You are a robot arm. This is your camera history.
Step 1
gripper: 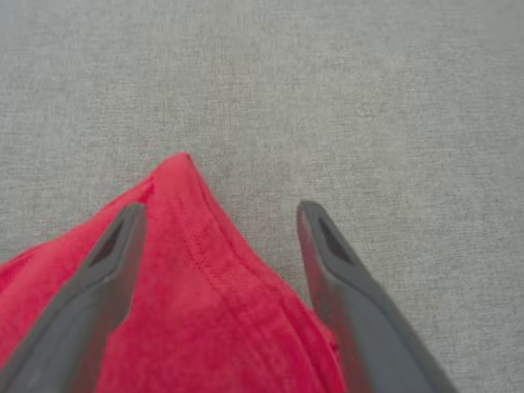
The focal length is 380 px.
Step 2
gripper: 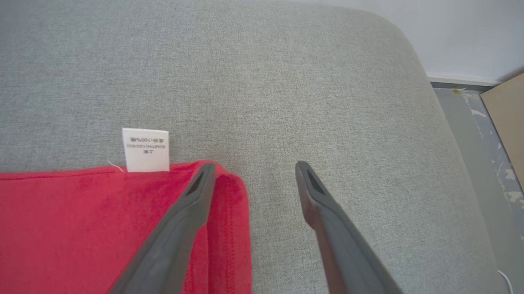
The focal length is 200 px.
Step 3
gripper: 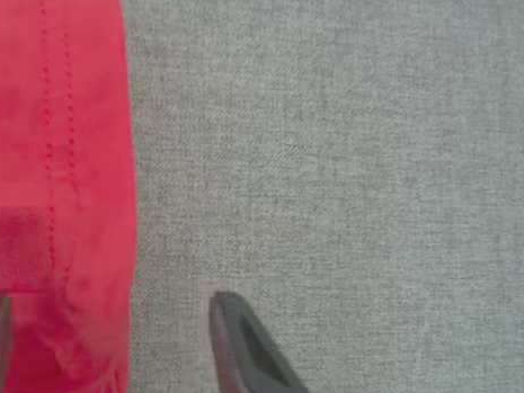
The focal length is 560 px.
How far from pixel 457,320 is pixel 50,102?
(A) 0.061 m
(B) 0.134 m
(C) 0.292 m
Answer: B
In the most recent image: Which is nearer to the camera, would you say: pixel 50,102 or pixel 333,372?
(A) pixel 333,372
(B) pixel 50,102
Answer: B
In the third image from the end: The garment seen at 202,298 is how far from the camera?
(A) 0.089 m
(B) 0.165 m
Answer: B
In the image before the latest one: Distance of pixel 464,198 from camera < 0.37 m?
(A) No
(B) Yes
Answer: B
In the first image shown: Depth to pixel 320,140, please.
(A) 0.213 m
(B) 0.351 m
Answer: A
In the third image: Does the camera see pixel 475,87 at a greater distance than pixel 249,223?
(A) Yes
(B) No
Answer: A
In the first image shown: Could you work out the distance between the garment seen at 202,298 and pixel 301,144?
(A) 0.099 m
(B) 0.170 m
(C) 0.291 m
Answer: A
